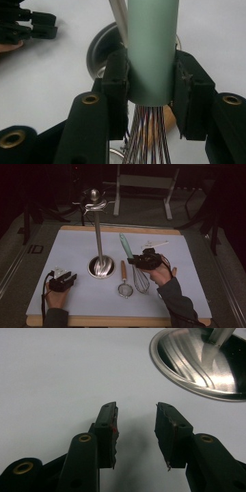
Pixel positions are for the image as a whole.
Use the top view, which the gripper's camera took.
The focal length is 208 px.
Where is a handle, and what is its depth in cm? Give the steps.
Location: (151, 15)
Opposite edges: (128, 25), (176, 25)
Span in pixels = 176 − 128 = 48 px
True span ≈ 2.1 cm
Distance = focal length × true span ÷ span in pixels = 208 × 2.1 ÷ 48 = 9.1 cm
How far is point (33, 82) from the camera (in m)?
0.33
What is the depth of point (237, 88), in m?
0.26
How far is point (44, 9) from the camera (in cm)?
43.5
